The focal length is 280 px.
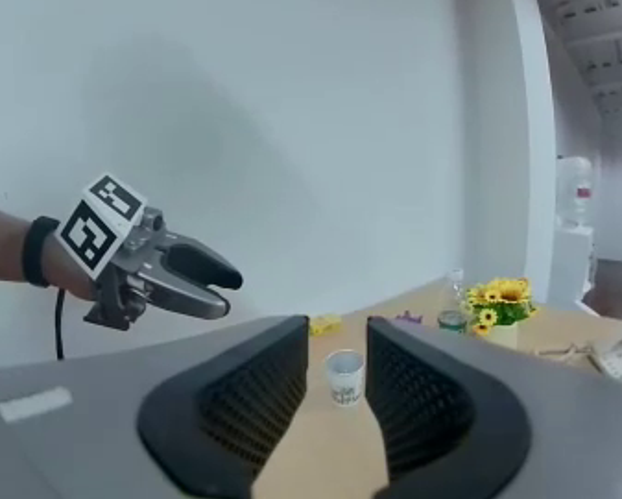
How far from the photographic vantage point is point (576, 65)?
7.733 feet

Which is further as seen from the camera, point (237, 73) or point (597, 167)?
point (597, 167)

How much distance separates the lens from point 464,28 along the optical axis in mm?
963

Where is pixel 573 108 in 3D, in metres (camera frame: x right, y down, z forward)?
(3.291, -1.610, 2.310)

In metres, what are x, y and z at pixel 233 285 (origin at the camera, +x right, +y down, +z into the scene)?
(-0.095, 0.046, 0.348)

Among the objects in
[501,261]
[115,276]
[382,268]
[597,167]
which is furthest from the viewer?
[597,167]

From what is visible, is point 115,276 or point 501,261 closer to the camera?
point 115,276

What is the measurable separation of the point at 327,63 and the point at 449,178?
698 millimetres

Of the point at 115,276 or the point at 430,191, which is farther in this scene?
the point at 430,191

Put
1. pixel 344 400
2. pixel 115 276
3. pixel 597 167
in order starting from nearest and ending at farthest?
pixel 115 276 → pixel 344 400 → pixel 597 167

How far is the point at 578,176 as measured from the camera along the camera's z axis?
1.25 m

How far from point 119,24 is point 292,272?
2.439 feet

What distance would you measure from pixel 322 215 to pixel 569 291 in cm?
175.4

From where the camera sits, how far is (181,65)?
1.719 ft

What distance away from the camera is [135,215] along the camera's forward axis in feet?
0.88

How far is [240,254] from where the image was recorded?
69.8 centimetres

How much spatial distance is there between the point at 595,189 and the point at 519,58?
4.59 m

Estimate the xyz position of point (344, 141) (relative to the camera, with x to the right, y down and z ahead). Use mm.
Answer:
(95, -315, 772)

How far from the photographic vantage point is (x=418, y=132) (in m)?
0.92

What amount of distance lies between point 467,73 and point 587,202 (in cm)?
120.8

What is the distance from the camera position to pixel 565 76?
2112 mm

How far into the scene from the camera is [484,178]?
1.14 metres

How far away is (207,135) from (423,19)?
0.99 meters
